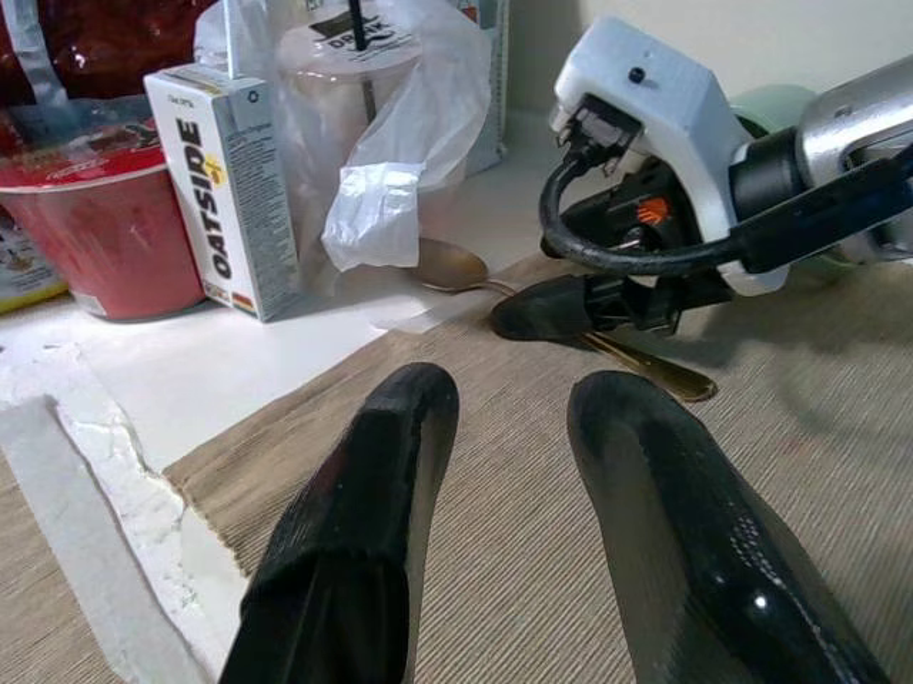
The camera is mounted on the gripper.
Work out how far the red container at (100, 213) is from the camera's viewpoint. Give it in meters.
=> 0.275
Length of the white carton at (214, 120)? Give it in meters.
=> 0.124
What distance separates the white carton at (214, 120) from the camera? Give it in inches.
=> 9.4
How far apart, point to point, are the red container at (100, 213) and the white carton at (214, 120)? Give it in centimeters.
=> 8.5
